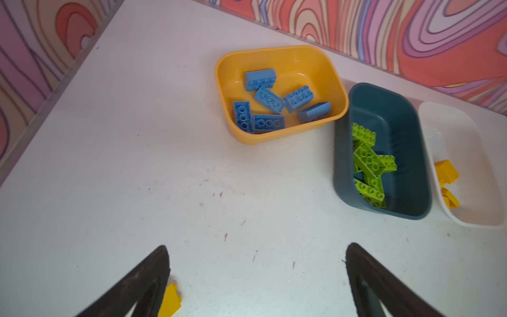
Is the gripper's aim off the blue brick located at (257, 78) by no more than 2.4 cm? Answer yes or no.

no

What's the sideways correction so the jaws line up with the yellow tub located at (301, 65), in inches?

right 4.4 in

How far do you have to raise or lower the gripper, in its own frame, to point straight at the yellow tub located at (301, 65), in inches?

up 3.1 in

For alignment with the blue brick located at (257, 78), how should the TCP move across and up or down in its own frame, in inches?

right 0.4 in and up 2.3 in

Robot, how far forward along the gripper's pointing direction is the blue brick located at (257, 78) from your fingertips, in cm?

about 32.1 cm

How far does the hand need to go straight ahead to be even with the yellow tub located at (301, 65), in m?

about 0.382 m

